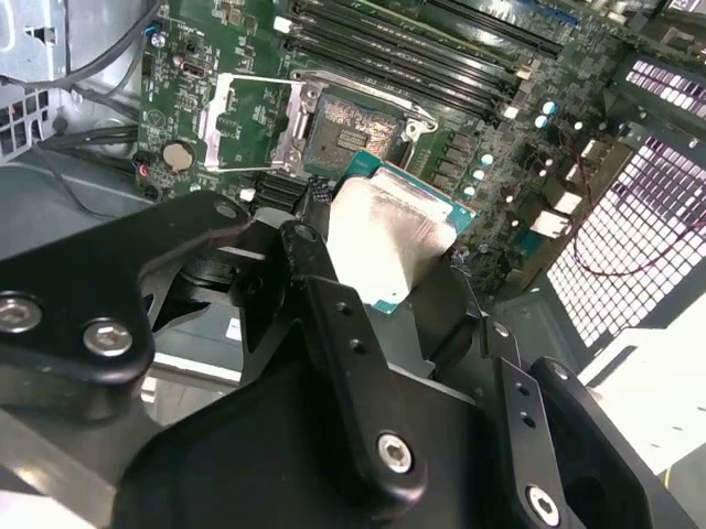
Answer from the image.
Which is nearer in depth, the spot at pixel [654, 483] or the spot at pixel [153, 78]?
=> the spot at pixel [654, 483]
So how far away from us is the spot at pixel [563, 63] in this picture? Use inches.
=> approximately 10.6 inches
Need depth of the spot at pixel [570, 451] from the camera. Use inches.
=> approximately 3.8 inches
